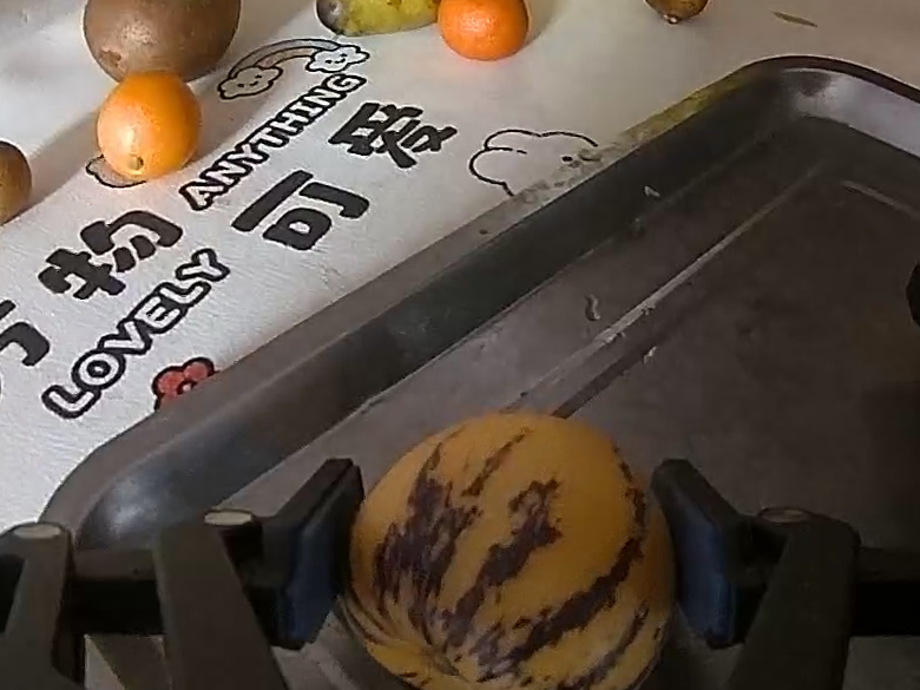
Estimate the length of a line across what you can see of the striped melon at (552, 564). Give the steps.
True size ~ 4.6 cm
Opposite edges: (348, 564), (674, 564)
Size in pixels = 674 - 348 = 326 px
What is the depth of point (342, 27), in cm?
31.3
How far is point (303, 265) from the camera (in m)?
0.236
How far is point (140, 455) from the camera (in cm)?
17.0
